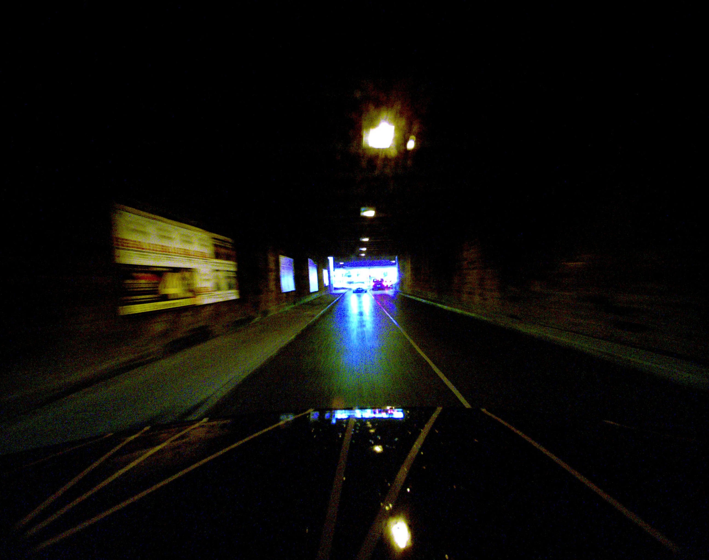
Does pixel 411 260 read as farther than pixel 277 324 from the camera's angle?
Yes

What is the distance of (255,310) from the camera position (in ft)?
29.1

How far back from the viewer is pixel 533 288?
277 inches

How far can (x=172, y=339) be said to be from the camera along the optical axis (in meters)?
4.92

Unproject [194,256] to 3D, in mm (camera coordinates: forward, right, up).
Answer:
(5702, -3708, 612)

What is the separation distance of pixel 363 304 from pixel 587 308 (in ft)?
40.7

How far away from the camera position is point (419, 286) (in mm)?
20380

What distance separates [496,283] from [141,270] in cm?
987

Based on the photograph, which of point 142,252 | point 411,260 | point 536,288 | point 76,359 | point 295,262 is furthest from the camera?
point 411,260

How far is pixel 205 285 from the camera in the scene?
600cm

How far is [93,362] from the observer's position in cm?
346

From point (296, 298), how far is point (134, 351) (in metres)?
10.4

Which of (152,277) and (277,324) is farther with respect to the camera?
(277,324)

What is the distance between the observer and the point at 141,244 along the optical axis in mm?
4324

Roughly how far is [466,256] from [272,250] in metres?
8.76

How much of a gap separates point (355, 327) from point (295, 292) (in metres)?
6.71

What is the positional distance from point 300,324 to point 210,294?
328cm

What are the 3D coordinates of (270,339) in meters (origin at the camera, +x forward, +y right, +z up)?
(6.79, -2.32, -1.54)

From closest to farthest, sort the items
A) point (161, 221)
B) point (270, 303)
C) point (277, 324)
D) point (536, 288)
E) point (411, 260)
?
point (161, 221) → point (536, 288) → point (277, 324) → point (270, 303) → point (411, 260)

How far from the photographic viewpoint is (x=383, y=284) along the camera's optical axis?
117 feet

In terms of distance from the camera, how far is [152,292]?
14.8ft

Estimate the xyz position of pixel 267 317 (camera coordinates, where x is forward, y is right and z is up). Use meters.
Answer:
(9.92, -3.52, -1.39)
